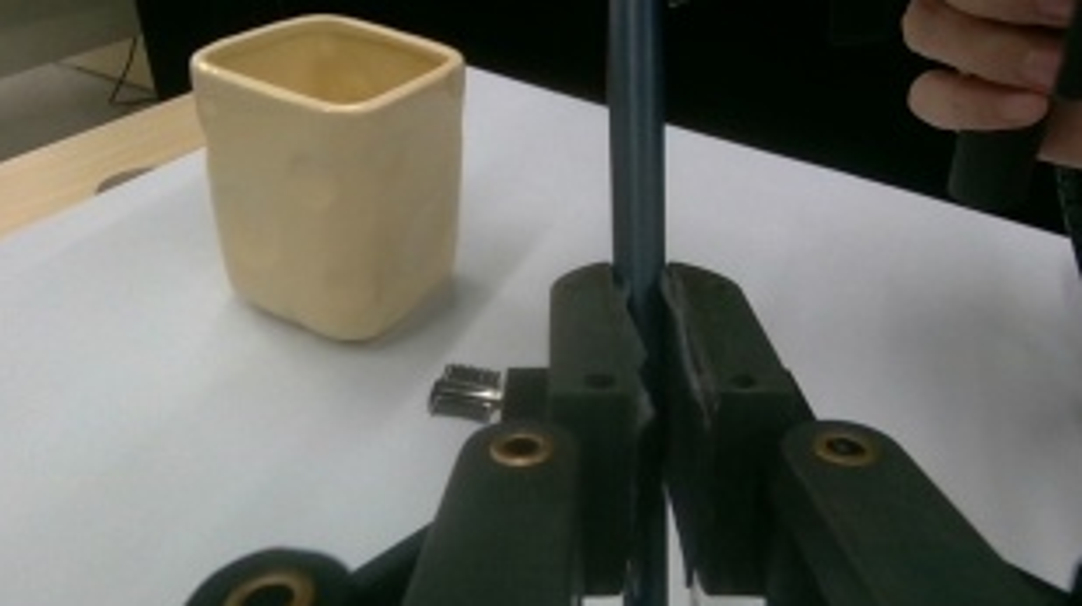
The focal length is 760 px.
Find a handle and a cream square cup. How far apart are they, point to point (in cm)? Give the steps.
Handle: at (992, 162), depth ≈ 23.9 cm
Cream square cup: at (327, 183), depth ≈ 27.3 cm
Offset in the image plane ≈ 22.1 cm
Depth offset = 27.3 - 23.9 = 3.4 cm
Distance = √(offset in the image plane² + depth offset²) = √(22.1² + 3.4²) = 22.4 cm
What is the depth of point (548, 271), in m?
0.387
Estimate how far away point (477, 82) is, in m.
0.577
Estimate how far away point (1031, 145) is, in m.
0.234
